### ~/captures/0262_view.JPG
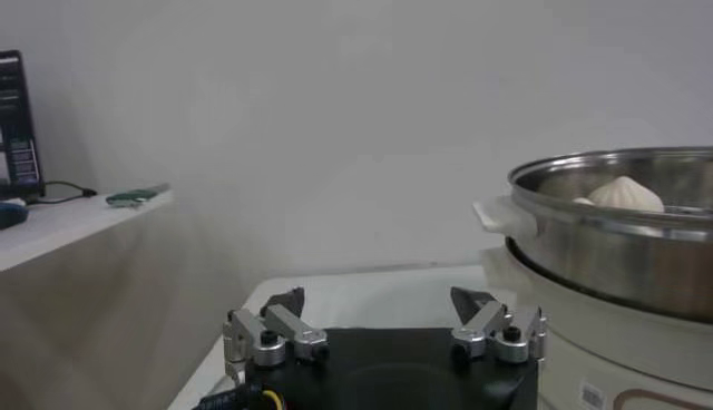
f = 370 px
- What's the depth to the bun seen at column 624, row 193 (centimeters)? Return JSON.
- {"estimate_cm": 40.4}
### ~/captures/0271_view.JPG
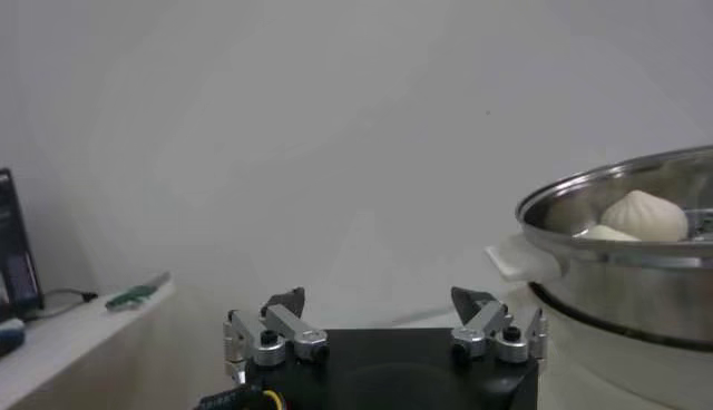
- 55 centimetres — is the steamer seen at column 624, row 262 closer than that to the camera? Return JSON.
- {"estimate": true}
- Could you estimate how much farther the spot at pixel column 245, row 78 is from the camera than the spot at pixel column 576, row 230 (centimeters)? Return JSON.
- {"estimate_cm": 18.9}
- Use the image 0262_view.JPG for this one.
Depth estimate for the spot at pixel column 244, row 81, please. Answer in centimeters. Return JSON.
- {"estimate_cm": 64.9}
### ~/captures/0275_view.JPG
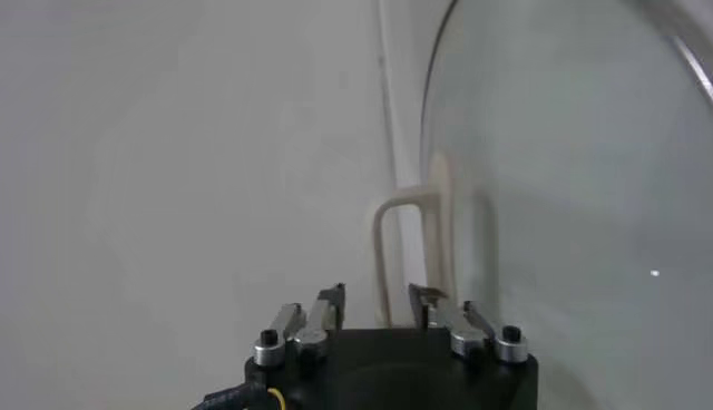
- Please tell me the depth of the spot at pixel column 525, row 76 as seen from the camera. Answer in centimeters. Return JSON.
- {"estimate_cm": 15.8}
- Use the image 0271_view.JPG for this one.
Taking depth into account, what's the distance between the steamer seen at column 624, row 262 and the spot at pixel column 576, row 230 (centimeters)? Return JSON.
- {"estimate_cm": 20.8}
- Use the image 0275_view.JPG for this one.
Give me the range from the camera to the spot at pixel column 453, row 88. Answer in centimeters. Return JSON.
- {"estimate_cm": 24.7}
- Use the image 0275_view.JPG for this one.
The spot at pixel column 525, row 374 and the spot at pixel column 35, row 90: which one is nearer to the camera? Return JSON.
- {"estimate": "spot at pixel column 525, row 374"}
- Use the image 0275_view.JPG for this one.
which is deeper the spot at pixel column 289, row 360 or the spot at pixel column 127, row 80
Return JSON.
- {"estimate": "spot at pixel column 127, row 80"}
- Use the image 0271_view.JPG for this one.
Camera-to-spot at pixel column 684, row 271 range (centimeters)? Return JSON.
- {"estimate_cm": 21.9}
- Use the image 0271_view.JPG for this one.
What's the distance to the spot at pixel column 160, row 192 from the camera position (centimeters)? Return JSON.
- {"estimate_cm": 66.8}
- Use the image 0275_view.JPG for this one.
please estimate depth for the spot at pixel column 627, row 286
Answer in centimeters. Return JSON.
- {"estimate_cm": 11.7}
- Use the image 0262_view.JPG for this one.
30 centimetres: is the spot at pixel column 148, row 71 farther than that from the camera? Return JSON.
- {"estimate": true}
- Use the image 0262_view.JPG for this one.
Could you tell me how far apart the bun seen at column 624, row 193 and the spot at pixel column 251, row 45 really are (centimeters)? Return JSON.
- {"estimate_cm": 59.7}
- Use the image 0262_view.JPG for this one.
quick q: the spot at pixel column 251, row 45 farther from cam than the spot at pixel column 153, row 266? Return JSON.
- {"estimate": false}
